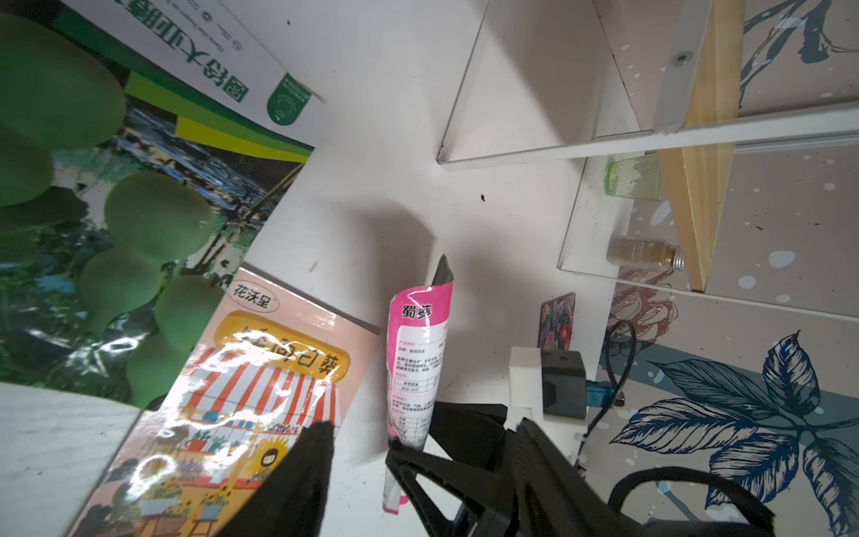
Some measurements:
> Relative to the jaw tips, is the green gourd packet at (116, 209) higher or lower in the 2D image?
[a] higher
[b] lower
[a]
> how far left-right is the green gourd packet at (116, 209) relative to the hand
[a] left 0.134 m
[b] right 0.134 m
[a]
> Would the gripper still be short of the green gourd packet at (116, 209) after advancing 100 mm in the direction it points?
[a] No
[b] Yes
[a]
